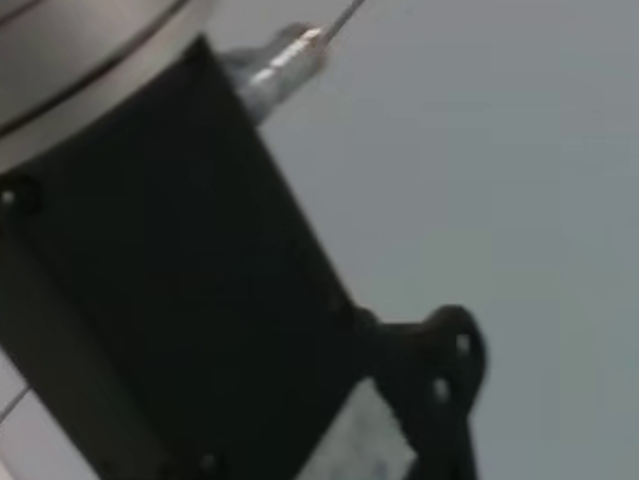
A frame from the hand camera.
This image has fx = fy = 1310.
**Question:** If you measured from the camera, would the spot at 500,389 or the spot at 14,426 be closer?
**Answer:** the spot at 500,389

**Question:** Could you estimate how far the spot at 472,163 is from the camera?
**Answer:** approximately 51.0 centimetres

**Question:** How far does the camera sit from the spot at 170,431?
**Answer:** approximately 18.3 centimetres

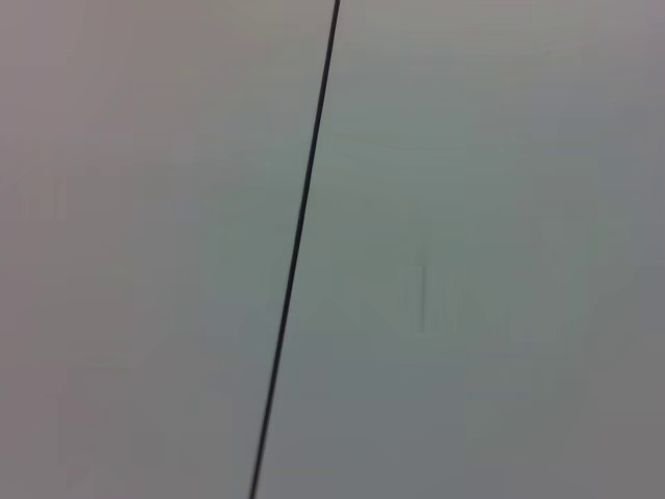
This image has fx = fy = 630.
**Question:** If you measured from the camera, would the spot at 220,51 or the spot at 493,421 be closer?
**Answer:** the spot at 493,421

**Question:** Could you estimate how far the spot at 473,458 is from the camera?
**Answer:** approximately 36.3 centimetres

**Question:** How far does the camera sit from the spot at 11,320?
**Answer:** approximately 39.9 centimetres

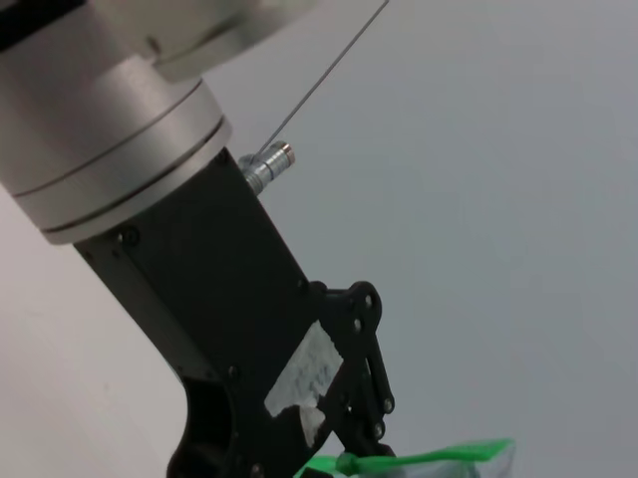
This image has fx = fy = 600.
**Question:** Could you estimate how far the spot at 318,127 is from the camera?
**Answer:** approximately 53.6 centimetres

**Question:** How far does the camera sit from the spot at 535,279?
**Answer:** approximately 43.4 centimetres

